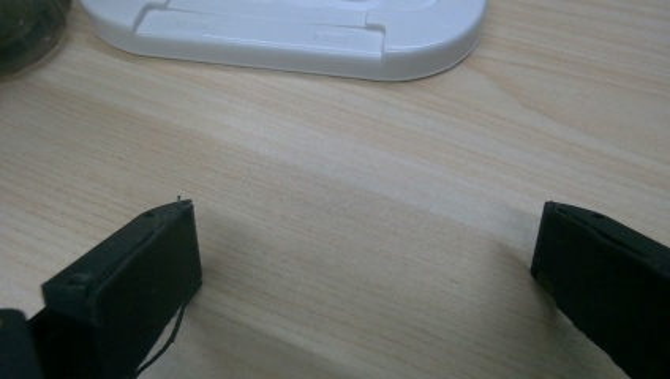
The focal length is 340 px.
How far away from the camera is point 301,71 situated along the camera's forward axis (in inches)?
5.19

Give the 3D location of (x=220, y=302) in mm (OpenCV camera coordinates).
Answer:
(-31, 31, 94)

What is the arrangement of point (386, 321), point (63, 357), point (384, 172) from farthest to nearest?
point (384, 172), point (386, 321), point (63, 357)

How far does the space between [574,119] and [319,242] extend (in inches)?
3.97

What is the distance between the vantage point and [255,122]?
122mm

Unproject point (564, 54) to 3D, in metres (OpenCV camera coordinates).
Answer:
(0.093, -0.054, 0.137)

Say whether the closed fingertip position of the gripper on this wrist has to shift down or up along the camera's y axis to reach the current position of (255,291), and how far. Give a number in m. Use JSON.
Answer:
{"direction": "down", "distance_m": 0.022}

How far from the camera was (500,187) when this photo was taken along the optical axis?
110 millimetres

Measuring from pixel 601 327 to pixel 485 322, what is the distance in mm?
29

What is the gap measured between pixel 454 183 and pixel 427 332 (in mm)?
47

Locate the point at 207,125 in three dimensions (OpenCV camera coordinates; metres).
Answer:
(-0.045, -0.023, 0.122)

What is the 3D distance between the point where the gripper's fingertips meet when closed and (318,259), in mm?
23

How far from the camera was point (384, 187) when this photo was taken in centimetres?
11.0

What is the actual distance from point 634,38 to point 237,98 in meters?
0.162

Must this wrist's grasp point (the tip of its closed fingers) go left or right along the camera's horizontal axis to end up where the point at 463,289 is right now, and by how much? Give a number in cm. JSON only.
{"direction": "right", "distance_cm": 2.7}

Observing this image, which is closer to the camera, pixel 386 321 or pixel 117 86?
pixel 386 321

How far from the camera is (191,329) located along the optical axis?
9.1cm

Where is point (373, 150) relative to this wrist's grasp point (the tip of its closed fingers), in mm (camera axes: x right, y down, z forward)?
(4, -20, 4)

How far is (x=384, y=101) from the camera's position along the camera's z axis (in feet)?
0.413

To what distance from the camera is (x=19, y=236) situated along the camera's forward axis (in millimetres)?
103

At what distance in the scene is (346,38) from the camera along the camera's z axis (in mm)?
126

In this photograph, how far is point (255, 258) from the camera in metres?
0.100

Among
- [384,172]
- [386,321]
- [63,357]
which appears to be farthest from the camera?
[384,172]

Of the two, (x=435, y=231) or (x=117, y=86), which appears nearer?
(x=435, y=231)

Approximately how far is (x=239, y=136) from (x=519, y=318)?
4.01 inches

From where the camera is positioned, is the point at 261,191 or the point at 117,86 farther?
the point at 117,86

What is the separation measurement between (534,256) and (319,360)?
6.4cm
